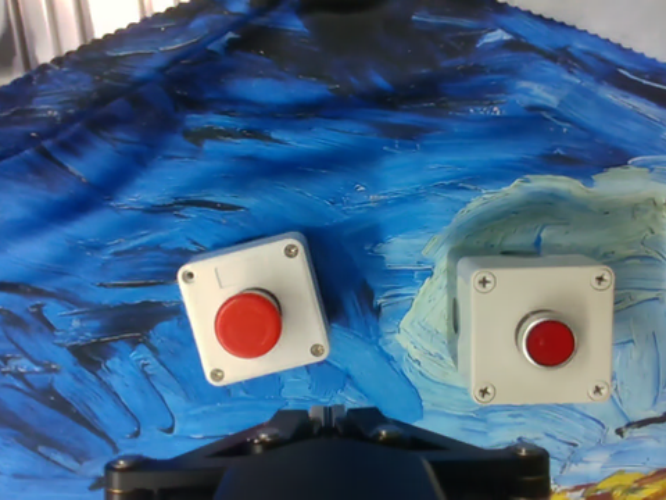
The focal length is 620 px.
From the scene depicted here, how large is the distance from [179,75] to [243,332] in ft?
0.576

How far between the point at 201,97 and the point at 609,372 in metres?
0.287

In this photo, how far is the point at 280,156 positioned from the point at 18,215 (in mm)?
176

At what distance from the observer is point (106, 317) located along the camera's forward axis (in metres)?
0.420

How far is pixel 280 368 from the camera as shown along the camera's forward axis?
352 millimetres

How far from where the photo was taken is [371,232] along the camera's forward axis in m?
0.407

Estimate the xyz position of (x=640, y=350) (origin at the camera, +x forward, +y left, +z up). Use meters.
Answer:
(0.414, -0.202, -0.066)

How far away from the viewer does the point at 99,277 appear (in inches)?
16.38

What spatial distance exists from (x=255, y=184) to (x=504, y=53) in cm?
17.5

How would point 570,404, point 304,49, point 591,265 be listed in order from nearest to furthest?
point 591,265 < point 304,49 < point 570,404

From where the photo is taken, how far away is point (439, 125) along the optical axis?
39.4 centimetres

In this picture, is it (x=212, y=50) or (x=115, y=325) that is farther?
(x=115, y=325)

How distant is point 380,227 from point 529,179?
9.9 cm

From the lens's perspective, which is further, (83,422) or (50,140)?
(83,422)

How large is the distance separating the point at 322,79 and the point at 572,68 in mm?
155

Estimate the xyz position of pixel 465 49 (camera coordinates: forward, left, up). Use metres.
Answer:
(0.388, -0.082, 0.124)

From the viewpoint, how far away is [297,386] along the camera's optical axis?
424 mm

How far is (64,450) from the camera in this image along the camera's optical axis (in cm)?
43.5

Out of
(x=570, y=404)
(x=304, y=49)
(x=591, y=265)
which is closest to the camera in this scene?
(x=591, y=265)

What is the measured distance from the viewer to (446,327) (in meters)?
0.414

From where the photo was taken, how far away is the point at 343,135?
395 mm

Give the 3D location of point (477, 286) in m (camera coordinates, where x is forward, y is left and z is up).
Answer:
(0.329, -0.076, -0.019)

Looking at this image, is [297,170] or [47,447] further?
[47,447]
